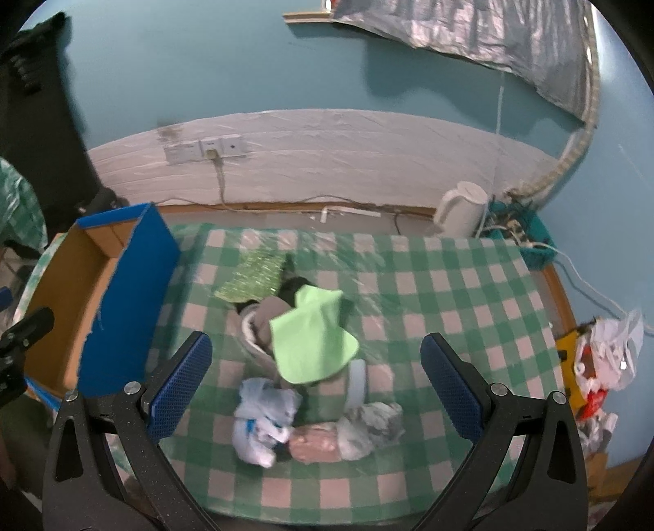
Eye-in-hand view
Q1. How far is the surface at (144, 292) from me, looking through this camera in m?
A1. I'd say 0.284 meters.

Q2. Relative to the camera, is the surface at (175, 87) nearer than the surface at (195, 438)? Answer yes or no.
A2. No.

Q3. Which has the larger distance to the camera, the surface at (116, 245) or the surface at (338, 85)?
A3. The surface at (338, 85) is farther.

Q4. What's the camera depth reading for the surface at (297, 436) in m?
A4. It's about 0.206 meters away.

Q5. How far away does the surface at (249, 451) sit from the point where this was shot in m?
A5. About 0.191 meters from the camera.

